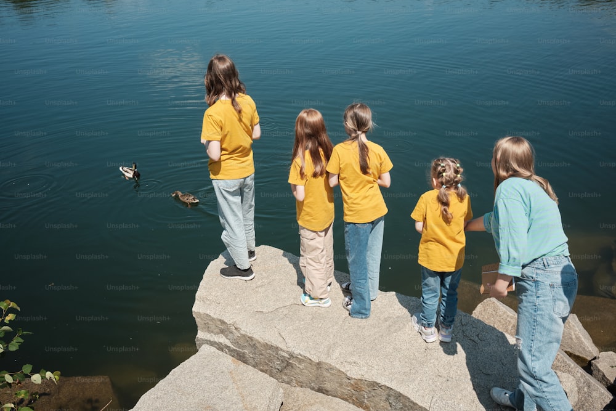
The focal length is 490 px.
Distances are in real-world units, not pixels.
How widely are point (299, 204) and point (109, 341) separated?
11.7 ft

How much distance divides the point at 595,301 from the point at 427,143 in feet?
15.5

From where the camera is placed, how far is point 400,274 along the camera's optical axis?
7.28 meters

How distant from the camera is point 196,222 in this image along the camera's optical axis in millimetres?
8391

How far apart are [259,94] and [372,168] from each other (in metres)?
9.43

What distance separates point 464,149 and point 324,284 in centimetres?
655

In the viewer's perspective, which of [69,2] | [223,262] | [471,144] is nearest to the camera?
[223,262]

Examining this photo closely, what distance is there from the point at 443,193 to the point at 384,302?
153 cm

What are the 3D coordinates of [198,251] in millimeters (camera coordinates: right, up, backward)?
(-1731, -727, -7730)

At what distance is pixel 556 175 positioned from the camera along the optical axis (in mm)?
9609

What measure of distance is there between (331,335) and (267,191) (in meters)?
4.82

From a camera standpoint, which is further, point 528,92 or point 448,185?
point 528,92

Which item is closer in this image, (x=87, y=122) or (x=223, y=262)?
(x=223, y=262)

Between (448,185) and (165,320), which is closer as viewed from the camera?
(448,185)

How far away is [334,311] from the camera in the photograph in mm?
4863

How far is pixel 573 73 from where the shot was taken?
13727mm

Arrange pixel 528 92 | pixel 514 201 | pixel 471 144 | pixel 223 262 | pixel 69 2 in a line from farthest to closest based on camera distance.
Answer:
pixel 69 2, pixel 528 92, pixel 471 144, pixel 223 262, pixel 514 201

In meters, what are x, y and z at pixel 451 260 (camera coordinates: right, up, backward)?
(1.17, -0.45, -4.01)

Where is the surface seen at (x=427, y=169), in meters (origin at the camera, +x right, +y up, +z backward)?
(2.31, 0.70, -9.50)

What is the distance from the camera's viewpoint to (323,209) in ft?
14.6

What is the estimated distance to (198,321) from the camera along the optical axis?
16.9ft

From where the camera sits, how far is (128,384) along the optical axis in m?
5.87

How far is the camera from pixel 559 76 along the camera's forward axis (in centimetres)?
1359
